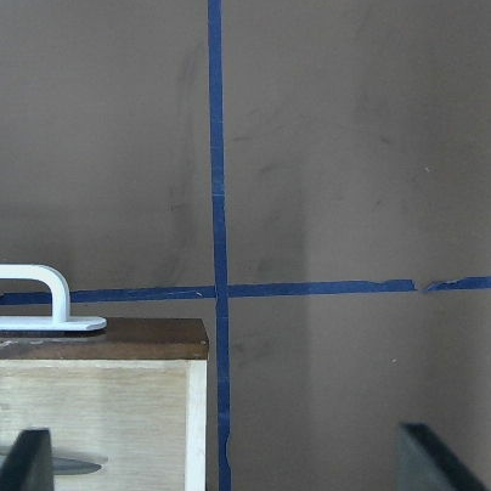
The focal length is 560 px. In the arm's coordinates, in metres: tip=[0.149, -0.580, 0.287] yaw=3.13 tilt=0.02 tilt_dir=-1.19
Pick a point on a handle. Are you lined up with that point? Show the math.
Handle: pixel (44, 274)
Where the gripper would land: (197, 277)
Offset right in the picture ≈ -0.084 m
Offset up in the picture ≈ 0.027 m
Picture right, in the arm's axes = (cos(yaw), sin(yaw)) = (cos(3.13), sin(3.13)) = (-1.000, 0.012)
Picture up, in the arm's axes = (-sin(yaw), cos(yaw)) = (-0.012, -1.000)
Move = offset right × picture right + offset up × picture up = -0.084 × (-1.000, 0.012) + 0.027 × (-0.012, -1.000) = (0.084, -0.028) m
Goal = tip + move = (0.149, -0.580) + (0.084, -0.028) = (0.233, -0.608) m
Length of the move = √(0.084² + (-0.028)²) = 0.089 m
Lined up (within 0.02 m)? 0.089 ≥ 0.02, so no
